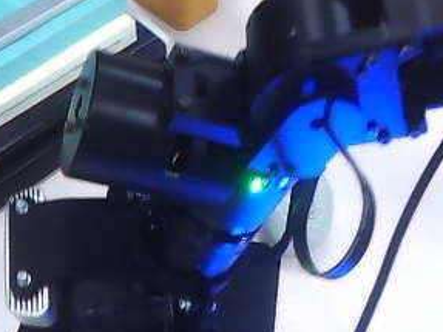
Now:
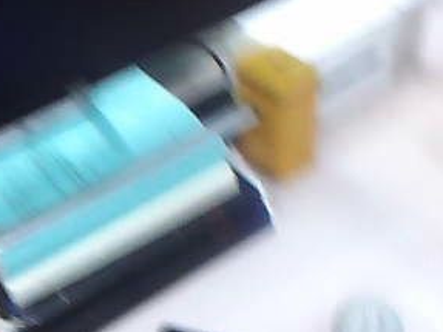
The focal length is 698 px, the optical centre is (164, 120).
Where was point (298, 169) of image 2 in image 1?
[202, 14]
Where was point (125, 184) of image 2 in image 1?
[4, 42]
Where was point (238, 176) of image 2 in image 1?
[141, 28]
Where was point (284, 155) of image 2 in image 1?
out of view
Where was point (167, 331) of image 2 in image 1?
hidden
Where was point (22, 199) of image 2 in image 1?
out of view
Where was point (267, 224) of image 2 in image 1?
hidden
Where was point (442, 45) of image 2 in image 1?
out of view
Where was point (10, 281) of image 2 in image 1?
out of view
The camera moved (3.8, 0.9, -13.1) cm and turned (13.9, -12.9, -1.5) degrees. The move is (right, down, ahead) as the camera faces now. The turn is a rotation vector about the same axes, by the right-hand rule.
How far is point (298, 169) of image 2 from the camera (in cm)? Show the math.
Match in image 1: (202, 14)
Lens distortion: small
Without the rotation = (202, 14) rotated by (-13.9, 12.9, 1.5) degrees = (365, 187)
Shift in x = 365 - 298 = 67 px
Pixels from centre = 365 - 164 = 201 px
Depth = (focal length * move right - pixels from centre * move ahead) / shift = (698 * 3.8 - 201 * (-13.1)) / 67 = (2652.4 - (-2633.1)) / 67 = 5285.5 / 67 = 78.9 cm
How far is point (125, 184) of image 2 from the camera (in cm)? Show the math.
Match in image 1: (4, 42)
Lens distortion: small
Without the rotation = (4, 42) rotated by (-13.9, 12.9, 1.5) degrees = (164, 211)
Shift in x = 164 - 125 = 39 px
Pixels from centre = 164 - 164 = 0 px
Depth = (focal length * move right - pixels from centre * move ahead) / shift = (698 * 3.8 - 0 * (-13.1)) / 39 = (2652.4 - 0) / 39 = 2652.4 / 39 = 68.0 cm
